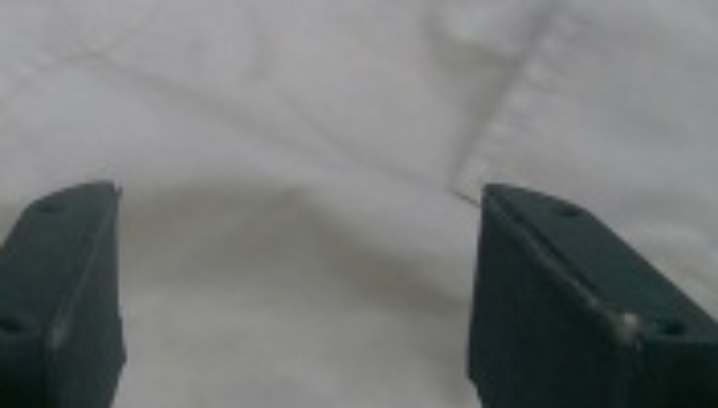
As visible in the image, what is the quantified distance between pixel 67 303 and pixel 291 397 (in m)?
0.10

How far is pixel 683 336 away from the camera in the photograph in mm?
74

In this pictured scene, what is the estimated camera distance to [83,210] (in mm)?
91

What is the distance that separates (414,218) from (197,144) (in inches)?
1.90

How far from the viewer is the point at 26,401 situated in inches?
2.63

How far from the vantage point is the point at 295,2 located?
0.680 ft

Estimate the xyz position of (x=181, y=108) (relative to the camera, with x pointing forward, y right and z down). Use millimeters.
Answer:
(192, -39, -21)

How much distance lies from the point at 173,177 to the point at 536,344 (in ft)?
0.37

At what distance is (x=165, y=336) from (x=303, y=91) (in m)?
0.06

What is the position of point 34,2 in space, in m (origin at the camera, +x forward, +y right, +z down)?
(0.197, -0.075, -0.047)

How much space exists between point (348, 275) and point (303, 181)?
0.02m

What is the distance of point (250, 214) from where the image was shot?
0.18m

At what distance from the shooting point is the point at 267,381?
17.1cm

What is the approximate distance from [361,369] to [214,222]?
4.2 centimetres

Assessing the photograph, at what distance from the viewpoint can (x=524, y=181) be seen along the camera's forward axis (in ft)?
0.59

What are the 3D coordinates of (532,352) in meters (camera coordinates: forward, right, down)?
(0.089, 0.016, 0.014)

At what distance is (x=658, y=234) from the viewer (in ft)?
0.56

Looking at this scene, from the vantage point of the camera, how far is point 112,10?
7.88 inches
